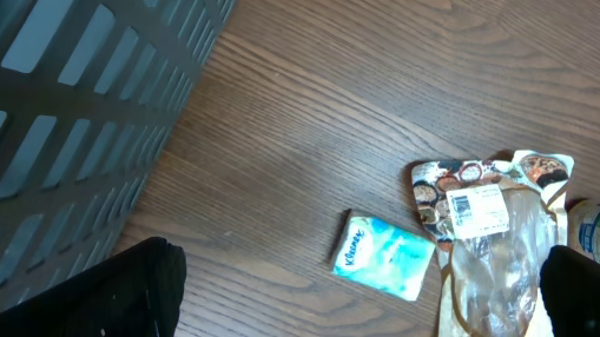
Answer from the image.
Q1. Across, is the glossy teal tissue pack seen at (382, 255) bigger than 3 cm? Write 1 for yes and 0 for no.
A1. 1

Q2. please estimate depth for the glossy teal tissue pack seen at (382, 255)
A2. 30.9 cm

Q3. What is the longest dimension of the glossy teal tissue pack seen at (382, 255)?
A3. 7.5 cm

